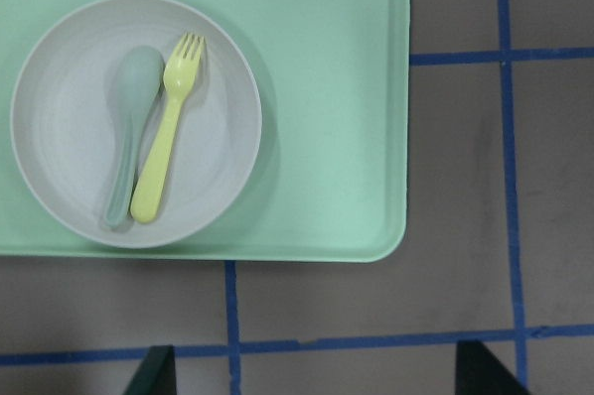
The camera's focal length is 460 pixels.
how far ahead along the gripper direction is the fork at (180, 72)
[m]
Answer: 0.230 metres
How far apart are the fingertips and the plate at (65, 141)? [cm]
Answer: 31.0 centimetres
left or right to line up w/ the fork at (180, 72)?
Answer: left
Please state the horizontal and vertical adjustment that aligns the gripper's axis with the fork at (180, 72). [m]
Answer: left 0.094 metres; up 0.129 metres
